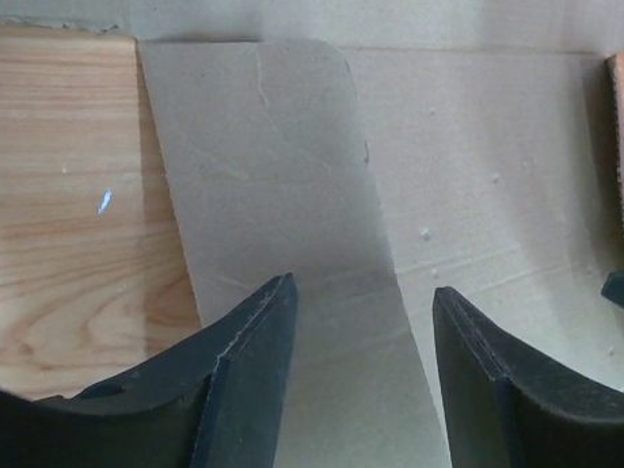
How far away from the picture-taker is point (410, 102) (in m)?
0.214

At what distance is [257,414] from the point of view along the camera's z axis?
0.108m

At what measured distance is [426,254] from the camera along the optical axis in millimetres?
227

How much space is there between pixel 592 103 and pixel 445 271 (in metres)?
0.138

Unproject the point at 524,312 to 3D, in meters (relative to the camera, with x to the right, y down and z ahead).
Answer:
(0.106, 0.040, 0.257)

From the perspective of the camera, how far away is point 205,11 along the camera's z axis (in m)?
0.165

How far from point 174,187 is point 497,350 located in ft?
0.354

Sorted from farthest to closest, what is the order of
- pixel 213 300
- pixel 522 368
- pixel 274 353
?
pixel 213 300 → pixel 274 353 → pixel 522 368

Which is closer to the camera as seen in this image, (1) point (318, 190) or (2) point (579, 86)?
(1) point (318, 190)

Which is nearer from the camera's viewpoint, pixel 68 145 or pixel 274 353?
pixel 274 353

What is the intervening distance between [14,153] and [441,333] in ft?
0.389

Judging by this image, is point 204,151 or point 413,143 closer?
point 204,151

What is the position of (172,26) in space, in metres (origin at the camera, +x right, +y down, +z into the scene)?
(-0.041, -0.062, 0.160)

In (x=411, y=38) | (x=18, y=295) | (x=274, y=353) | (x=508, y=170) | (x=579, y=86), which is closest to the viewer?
(x=274, y=353)

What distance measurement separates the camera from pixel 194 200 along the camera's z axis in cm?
16.6

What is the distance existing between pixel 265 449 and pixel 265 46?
0.121 m

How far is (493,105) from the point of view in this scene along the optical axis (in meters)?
0.237

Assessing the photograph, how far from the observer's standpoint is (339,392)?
0.185m

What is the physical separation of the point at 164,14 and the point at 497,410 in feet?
0.466

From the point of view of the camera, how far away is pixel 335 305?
18.8 cm

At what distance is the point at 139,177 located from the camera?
16.0cm

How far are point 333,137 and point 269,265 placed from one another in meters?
0.051

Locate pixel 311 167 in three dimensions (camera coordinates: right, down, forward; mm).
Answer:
(0, -23, 185)
